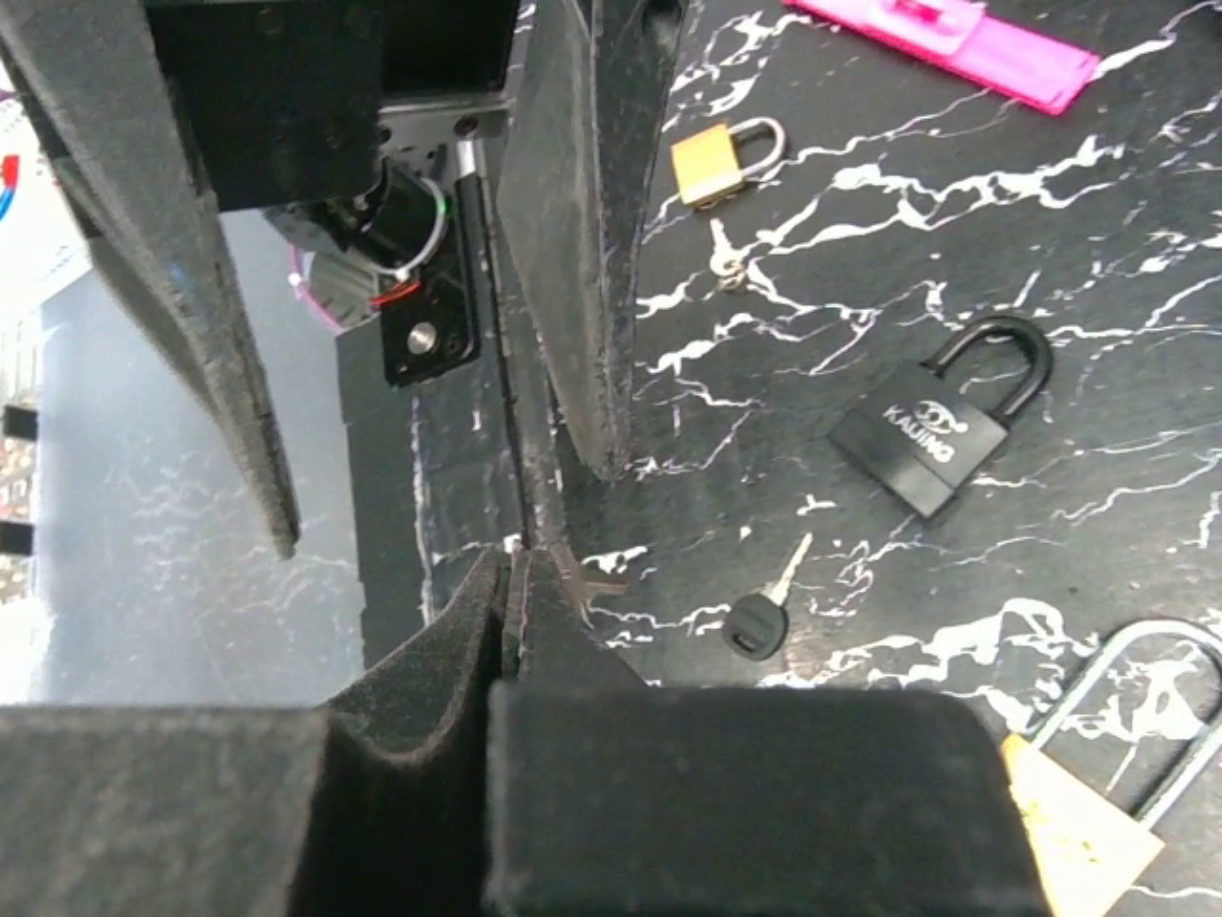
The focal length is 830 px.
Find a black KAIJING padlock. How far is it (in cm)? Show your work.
Location: (917, 434)
Opposite edges: (878, 479), (1024, 322)
Span in the image = √((1024 - 878)² + (479 - 322)²) = 214 px
Actual span ≈ 8.7 cm
Distance = focal length × actual span / span in the image = 830 × 8.7 / 214 = 33.7 cm
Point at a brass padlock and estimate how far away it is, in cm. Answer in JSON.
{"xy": [1098, 845], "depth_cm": 29.1}
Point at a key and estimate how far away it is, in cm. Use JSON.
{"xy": [755, 625], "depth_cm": 37.9}
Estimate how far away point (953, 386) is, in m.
0.358
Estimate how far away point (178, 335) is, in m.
0.152
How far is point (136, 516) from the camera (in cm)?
64.9
